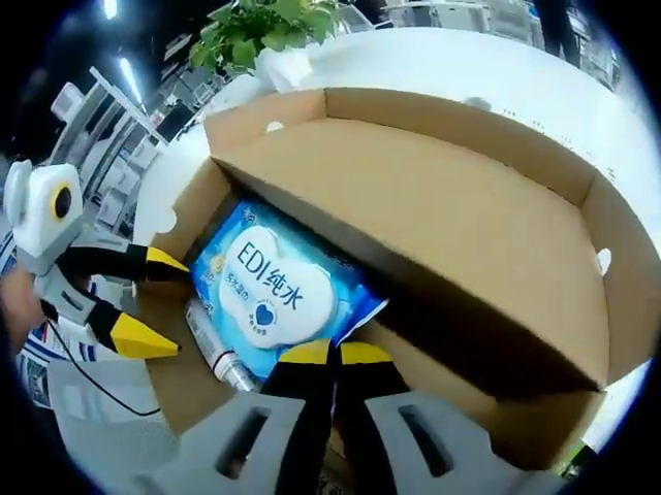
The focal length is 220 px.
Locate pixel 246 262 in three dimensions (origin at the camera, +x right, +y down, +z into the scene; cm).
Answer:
(-6.7, 1.5, 16.1)

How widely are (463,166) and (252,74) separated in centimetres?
61.3

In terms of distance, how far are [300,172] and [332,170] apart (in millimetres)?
17

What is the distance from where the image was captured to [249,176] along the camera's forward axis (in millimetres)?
126

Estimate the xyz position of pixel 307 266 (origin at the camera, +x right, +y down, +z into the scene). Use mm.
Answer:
(-15, 14, 137)

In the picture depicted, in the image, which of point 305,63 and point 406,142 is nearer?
point 406,142

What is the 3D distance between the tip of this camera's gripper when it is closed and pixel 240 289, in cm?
8.9

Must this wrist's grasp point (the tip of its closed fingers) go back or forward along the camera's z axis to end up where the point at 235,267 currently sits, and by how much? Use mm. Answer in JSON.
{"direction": "forward", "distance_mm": 37}

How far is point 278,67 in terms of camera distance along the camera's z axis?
38.0cm

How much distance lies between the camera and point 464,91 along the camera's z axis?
20.5 centimetres

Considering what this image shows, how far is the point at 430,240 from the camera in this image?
6.6 centimetres

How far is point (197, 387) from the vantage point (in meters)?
0.116

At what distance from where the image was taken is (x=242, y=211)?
19.1 cm

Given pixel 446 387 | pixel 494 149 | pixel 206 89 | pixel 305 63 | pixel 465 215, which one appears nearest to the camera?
pixel 465 215

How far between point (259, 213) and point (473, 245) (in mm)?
162

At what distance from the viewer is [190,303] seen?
0.592ft

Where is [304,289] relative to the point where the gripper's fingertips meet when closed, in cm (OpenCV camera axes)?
(-2.8, -2.7, 0.5)

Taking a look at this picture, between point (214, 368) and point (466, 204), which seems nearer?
point (466, 204)

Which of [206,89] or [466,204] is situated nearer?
[466,204]

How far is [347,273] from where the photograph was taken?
12.6cm

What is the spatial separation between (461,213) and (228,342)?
7.03 inches

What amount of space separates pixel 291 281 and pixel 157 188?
31.93 inches

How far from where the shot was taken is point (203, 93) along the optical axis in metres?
4.402

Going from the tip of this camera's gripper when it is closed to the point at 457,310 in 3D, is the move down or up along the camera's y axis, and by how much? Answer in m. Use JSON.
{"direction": "up", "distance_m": 0.032}

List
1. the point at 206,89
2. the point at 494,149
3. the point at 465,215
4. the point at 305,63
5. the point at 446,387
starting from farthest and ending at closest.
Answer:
the point at 206,89, the point at 305,63, the point at 494,149, the point at 446,387, the point at 465,215

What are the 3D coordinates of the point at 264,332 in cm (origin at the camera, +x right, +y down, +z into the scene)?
(-4.5, 6.0, 13.4)

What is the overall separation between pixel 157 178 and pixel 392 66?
0.961 metres
